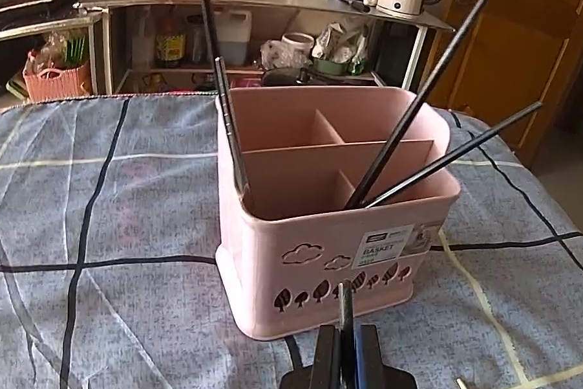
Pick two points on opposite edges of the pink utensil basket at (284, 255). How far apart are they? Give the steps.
Real span ≈ 16.8 cm
Edges: (337, 86), (337, 317)
Span in pixels = 317 - 86 = 231 px
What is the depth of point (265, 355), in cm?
25.5
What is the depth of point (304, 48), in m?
1.412
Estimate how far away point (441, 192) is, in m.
0.275
